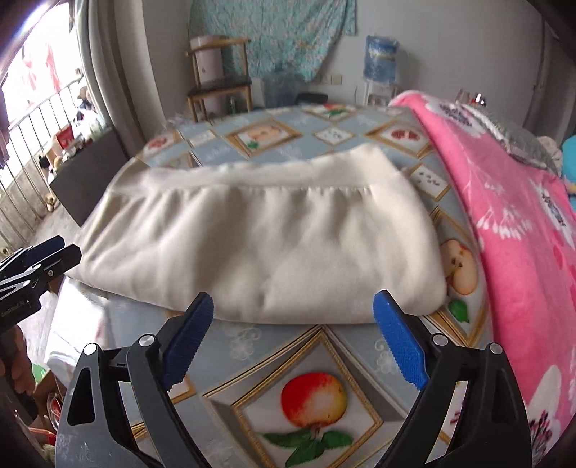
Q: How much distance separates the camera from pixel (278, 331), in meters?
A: around 0.197 m
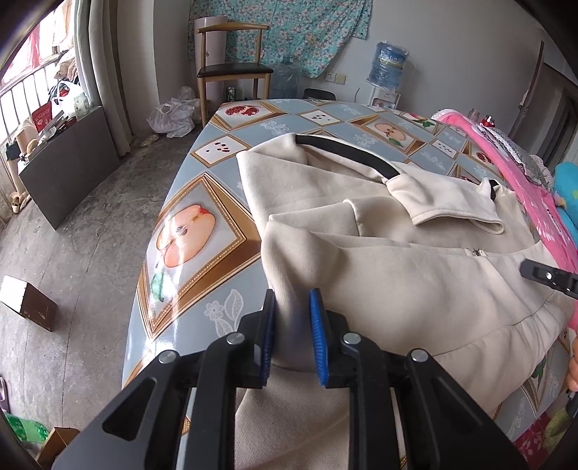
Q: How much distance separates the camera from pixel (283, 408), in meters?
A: around 0.092 m
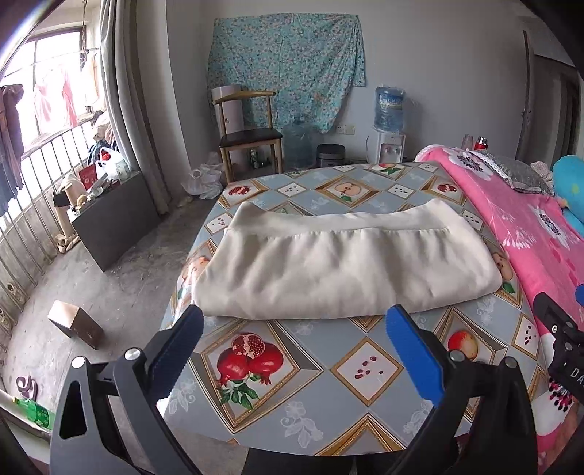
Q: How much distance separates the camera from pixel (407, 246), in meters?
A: around 0.347 m
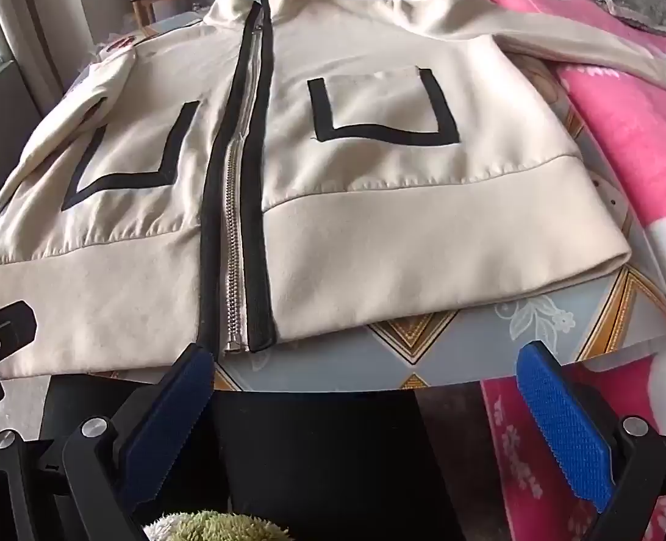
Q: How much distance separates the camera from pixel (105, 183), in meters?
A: around 0.248 m
